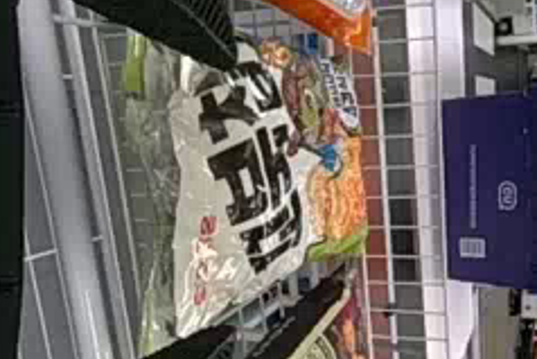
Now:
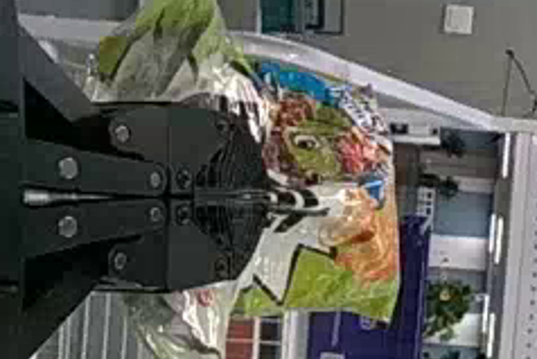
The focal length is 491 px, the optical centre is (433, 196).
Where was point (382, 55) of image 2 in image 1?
out of view
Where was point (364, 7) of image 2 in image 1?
out of view
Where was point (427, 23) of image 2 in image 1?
out of view
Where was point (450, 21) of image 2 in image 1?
out of view
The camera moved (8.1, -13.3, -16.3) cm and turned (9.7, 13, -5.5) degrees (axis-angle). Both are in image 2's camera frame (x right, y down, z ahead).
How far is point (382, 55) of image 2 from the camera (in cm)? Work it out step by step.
In image 1: out of view, so can't triangulate
Depth: about 223.0 cm
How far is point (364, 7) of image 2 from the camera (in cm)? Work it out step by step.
In image 1: out of view, so can't triangulate
Depth: about 222.7 cm
